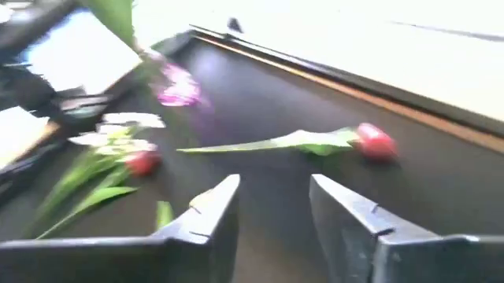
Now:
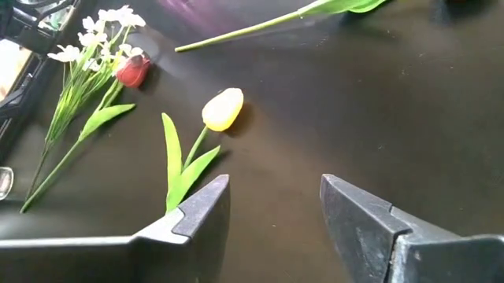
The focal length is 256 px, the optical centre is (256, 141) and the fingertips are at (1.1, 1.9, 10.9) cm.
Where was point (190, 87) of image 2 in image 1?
[188, 182]
